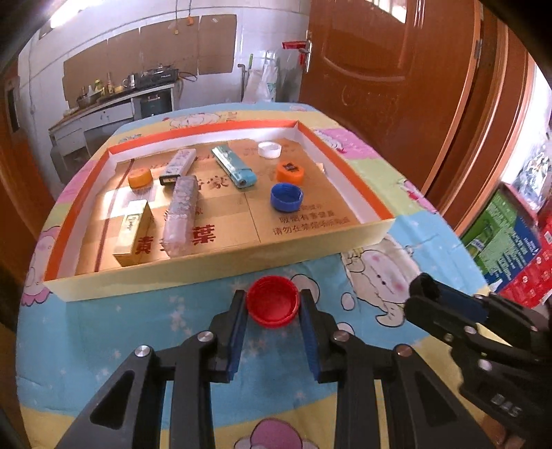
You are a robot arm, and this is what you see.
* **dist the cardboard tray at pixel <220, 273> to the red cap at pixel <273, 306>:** 4 cm.
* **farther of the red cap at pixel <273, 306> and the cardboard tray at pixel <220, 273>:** The cardboard tray.
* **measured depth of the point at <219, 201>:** 19 cm.
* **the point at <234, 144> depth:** 27 cm.
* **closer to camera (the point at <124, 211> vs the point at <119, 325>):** The point at <119, 325>.
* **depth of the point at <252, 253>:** 13 cm.
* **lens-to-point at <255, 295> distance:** 12 cm.
